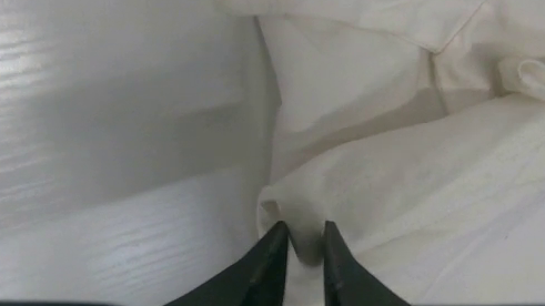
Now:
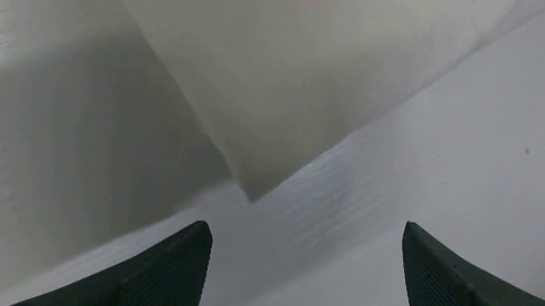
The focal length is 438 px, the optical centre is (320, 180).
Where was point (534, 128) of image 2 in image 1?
out of view
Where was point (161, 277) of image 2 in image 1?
on the gripper
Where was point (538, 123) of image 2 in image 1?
out of view
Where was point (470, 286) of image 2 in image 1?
on the gripper
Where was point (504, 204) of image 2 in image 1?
out of view
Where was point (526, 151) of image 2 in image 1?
out of view
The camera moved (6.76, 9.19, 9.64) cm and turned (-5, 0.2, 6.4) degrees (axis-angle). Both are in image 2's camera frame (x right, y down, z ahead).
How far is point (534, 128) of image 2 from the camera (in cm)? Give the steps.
In image 1: out of view, so can't triangulate
Depth by eye: about 25.3 cm
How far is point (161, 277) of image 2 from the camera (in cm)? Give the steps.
In image 1: it moves with the camera, so can't triangulate
Depth by eye: about 10.3 cm
